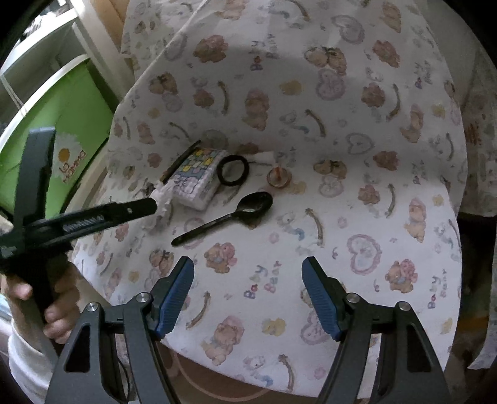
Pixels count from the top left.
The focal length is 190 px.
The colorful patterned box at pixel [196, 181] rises three centimetres from the table.
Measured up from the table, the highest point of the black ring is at two centimetres.
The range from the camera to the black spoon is eighteen centimetres.
